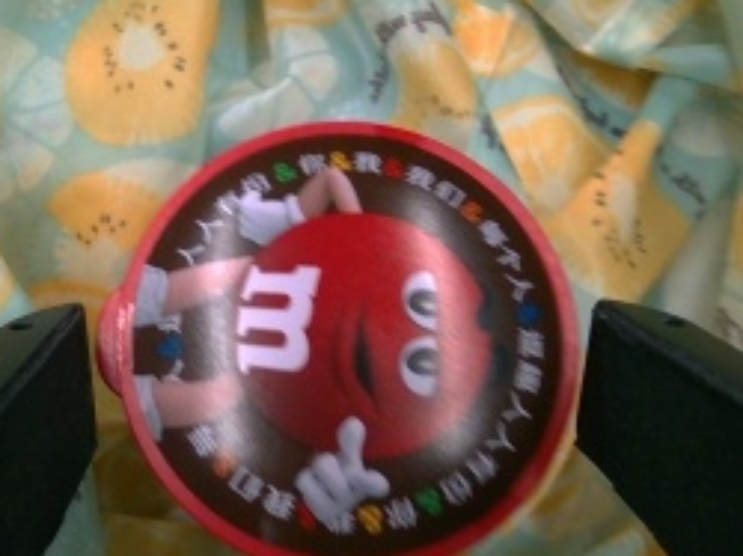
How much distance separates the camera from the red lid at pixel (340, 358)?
8.6 cm

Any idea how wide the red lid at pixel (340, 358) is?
6.0 cm

